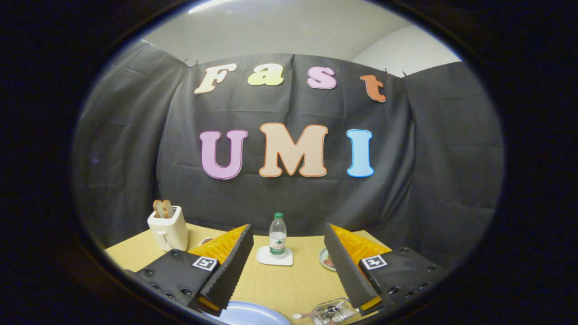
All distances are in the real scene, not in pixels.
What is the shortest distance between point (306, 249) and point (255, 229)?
30.6cm

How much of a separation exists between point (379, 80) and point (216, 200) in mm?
1353

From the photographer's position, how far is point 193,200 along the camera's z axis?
2.282 feet

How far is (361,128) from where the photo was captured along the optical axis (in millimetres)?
715

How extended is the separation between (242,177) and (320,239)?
1.738 feet

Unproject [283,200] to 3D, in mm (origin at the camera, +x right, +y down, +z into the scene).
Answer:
(-40, 181, 710)

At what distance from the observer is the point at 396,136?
2.283ft

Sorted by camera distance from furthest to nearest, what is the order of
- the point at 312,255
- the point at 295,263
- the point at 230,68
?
the point at 230,68 > the point at 312,255 > the point at 295,263

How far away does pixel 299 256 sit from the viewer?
0.495m

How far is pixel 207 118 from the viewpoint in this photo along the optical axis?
0.691m

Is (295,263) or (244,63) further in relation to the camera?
(244,63)

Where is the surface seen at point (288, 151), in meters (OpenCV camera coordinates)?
(-0.015, -0.094, 0.706)

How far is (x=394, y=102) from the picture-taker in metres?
0.707

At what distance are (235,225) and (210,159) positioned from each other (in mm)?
426

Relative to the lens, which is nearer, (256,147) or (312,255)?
(312,255)

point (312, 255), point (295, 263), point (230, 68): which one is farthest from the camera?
point (230, 68)

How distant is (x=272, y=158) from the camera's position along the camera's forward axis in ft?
2.311

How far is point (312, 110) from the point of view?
704 millimetres

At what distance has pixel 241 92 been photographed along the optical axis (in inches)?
27.29

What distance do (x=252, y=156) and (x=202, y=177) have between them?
1.047 ft

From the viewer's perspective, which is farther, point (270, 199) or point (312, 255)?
point (270, 199)

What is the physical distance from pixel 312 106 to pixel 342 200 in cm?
58.2

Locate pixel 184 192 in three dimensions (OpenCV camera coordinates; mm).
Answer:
(-635, 162, 692)
